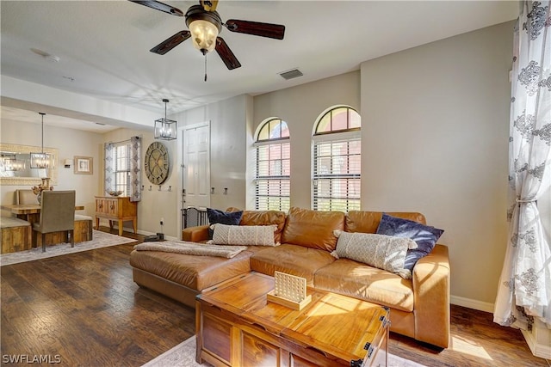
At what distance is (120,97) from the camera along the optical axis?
4414 millimetres

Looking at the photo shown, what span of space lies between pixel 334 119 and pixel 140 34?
267 centimetres

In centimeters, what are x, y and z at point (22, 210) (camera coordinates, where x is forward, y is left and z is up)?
(470, 486, -51)

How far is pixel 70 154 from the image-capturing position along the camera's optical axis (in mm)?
7062

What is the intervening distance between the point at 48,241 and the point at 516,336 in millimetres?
7302

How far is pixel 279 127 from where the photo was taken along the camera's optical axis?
4.29m

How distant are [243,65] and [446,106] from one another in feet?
8.30

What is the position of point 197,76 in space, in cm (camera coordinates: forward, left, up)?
(362, 116, 160)

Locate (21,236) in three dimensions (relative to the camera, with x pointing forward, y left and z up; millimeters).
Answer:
(4645, 4827, -1016)

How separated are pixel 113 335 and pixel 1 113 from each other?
6.60 meters

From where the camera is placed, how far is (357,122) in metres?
3.52

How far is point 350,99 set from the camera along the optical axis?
3.50 metres

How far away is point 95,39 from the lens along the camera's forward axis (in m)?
2.71

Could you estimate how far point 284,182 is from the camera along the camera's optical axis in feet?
13.7

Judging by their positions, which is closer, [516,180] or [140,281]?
[516,180]

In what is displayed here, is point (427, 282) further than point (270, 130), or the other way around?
point (270, 130)

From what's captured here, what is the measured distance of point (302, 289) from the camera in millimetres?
1608

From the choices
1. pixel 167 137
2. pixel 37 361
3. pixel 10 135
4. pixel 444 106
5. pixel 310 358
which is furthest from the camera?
pixel 10 135

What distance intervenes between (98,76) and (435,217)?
16.0 feet

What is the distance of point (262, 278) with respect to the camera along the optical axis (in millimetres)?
2062

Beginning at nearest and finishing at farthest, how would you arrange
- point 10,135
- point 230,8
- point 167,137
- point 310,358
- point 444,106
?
point 310,358, point 230,8, point 444,106, point 167,137, point 10,135

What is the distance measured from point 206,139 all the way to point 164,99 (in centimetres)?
103

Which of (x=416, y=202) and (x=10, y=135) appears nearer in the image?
(x=416, y=202)
